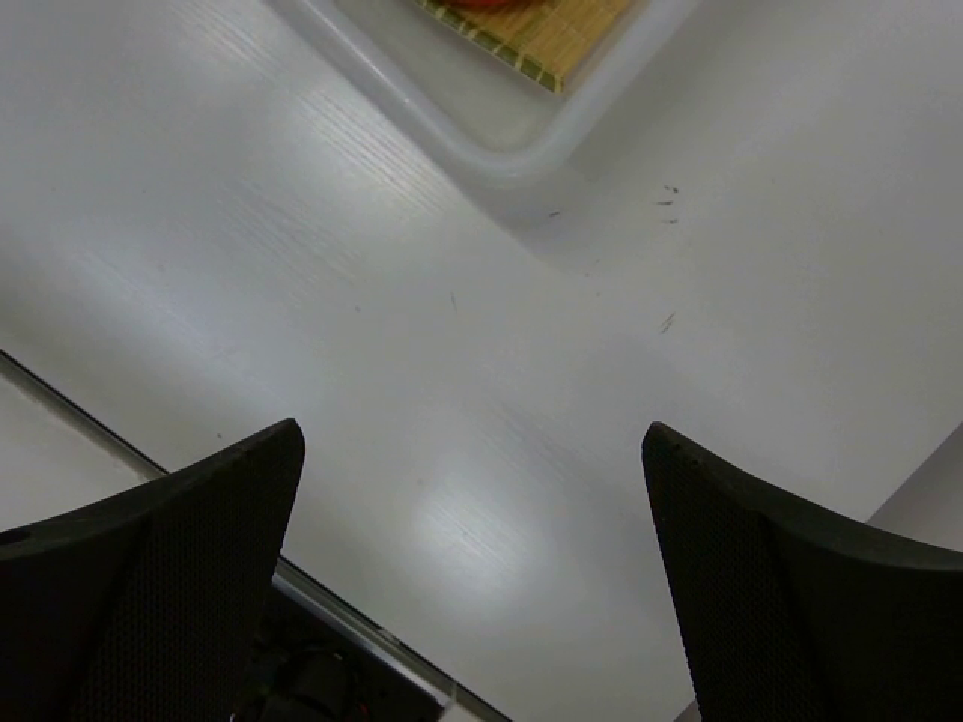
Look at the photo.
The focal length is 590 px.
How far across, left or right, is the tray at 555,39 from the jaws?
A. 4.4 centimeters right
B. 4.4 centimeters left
A

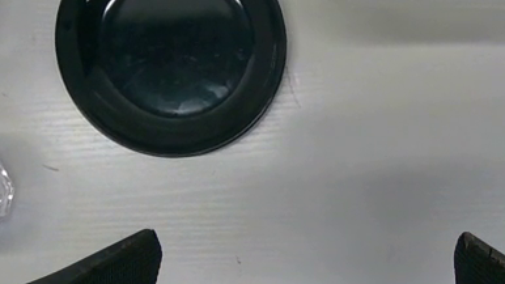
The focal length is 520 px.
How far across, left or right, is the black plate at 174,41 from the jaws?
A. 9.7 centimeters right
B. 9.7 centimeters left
B

